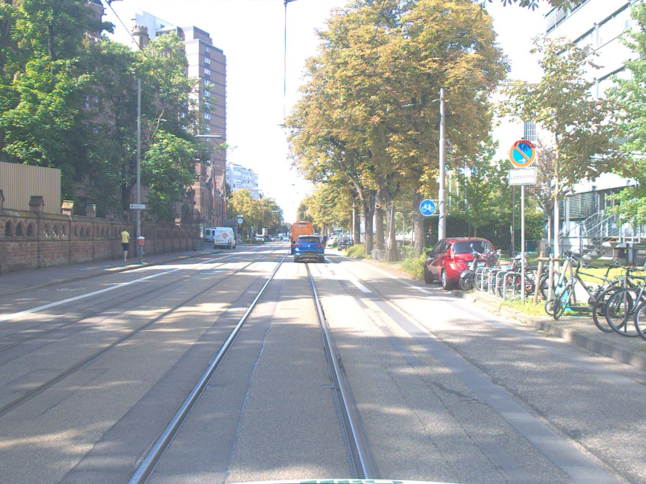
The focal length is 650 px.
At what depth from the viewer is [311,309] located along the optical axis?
13.3 metres

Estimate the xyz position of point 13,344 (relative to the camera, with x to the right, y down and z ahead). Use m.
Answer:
(-4.32, 1.37, 9.09)

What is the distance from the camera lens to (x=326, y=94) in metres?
28.3

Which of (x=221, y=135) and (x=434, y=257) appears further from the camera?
(x=221, y=135)

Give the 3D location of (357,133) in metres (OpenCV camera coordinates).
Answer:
(1.84, -5.61, 35.23)

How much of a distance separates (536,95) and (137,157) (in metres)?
42.9

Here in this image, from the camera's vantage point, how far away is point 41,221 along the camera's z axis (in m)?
26.4

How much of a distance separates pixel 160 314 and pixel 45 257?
16.8m

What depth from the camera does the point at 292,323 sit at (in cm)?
1121

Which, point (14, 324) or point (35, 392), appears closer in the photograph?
point (35, 392)

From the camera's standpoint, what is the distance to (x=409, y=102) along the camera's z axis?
30794mm

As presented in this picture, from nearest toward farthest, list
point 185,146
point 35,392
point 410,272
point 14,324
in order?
point 35,392
point 14,324
point 410,272
point 185,146

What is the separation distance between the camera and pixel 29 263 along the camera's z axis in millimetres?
25435

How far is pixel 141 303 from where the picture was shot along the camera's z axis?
14464 mm

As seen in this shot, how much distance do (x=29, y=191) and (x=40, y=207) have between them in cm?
549

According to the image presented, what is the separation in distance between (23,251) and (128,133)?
25.8 metres

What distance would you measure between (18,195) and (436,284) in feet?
67.8

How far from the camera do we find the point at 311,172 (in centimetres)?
5260

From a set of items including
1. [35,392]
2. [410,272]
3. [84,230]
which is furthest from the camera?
[84,230]

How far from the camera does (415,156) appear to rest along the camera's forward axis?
89.2 feet

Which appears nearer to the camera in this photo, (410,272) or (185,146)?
(410,272)

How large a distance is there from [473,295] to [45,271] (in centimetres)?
1689

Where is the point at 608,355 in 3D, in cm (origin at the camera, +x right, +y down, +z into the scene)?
(390, 149, 896)
